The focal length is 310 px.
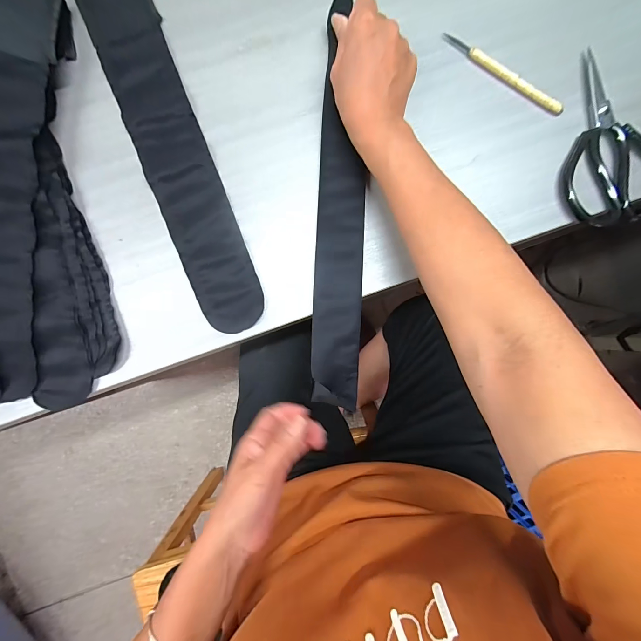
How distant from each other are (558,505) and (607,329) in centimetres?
111.3

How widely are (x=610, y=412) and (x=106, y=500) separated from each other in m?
1.361

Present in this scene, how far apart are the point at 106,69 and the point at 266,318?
1.022ft

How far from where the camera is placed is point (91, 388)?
32.1 cm

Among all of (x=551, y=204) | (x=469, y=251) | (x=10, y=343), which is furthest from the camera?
(x=551, y=204)

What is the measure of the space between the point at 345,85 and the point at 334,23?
83 millimetres

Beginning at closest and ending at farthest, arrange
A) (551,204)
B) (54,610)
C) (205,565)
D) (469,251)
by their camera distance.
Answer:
(469,251)
(205,565)
(551,204)
(54,610)

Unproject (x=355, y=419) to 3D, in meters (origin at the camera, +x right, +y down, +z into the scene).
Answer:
(0.070, 0.200, 0.624)

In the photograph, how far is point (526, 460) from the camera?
0.188 meters

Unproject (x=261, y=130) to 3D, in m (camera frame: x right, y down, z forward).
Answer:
(-0.063, -0.204, 0.334)

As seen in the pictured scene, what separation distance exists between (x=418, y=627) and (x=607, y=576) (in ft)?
0.378

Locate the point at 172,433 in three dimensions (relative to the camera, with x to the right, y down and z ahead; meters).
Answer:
(-0.496, 0.379, 1.044)

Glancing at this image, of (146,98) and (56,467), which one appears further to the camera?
(56,467)

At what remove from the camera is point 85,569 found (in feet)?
3.390

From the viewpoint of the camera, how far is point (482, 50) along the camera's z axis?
12.99 inches

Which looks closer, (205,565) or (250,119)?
(205,565)

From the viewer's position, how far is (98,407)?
1.020 meters

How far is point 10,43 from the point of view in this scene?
0.289m

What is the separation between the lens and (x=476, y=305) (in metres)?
0.227

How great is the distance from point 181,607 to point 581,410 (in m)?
0.337

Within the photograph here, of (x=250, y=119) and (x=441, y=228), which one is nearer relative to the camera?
(x=441, y=228)

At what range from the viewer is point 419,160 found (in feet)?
0.871

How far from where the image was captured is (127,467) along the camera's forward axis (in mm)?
1048
